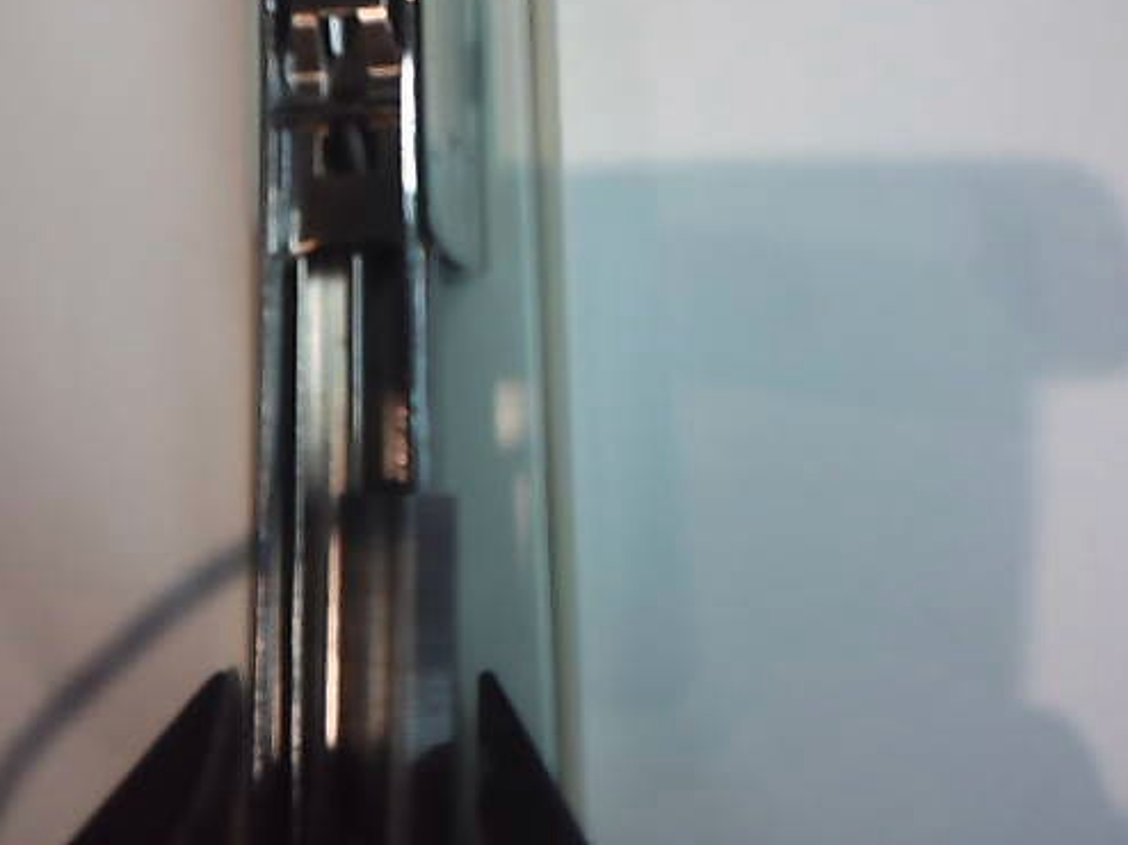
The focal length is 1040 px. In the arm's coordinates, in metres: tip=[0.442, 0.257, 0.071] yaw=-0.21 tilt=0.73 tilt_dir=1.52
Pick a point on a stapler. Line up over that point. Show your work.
Stapler: pixel (371, 320)
Where the gripper would land: (354, 697)
Offset right in the picture ≈ 0.001 m
Offset up in the picture ≈ 0.035 m
Picture right, in the arm's axes = (cos(yaw), sin(yaw)) = (cos(-0.21), sin(-0.21)) = (0.978, -0.208)
Picture up, in the arm's axes = (-sin(yaw), cos(yaw)) = (0.208, 0.978)
Move = offset right * picture right + offset up * picture up = 0.001 * (0.978, -0.208) + 0.035 * (0.208, 0.978) = (0.008, 0.034) m
Goal = tip + move = (0.442, 0.257) + (0.008, 0.034) = (0.450, 0.291) m
Distance to move = sqrt(0.008^2 + 0.034^2) = 0.035 m
Lined up before the move (within 0.02 m)? 0.035 >= 0.02, so no
